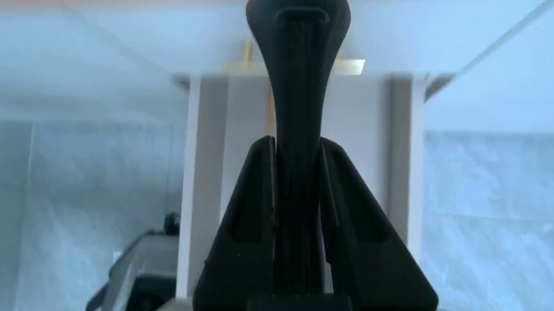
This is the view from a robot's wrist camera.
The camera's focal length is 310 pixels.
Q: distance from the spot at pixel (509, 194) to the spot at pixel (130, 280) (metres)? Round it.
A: 1.04 m
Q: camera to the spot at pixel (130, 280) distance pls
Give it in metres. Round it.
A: 0.79 m
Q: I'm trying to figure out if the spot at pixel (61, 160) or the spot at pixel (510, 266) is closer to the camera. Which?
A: The spot at pixel (510, 266)
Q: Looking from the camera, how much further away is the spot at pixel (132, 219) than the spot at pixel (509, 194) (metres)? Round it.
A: 0.19 m
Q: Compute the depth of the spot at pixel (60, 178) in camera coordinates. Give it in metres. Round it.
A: 1.09 m
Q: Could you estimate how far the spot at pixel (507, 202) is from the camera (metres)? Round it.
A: 0.85 m
